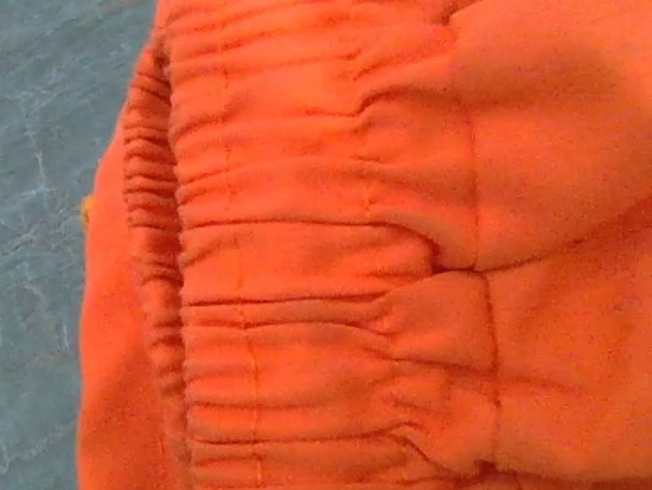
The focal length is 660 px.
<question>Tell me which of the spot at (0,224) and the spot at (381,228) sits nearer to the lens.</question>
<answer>the spot at (381,228)</answer>
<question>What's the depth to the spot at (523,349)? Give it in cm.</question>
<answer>8.2 centimeters</answer>
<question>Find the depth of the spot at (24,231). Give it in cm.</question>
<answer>25.3 centimeters</answer>
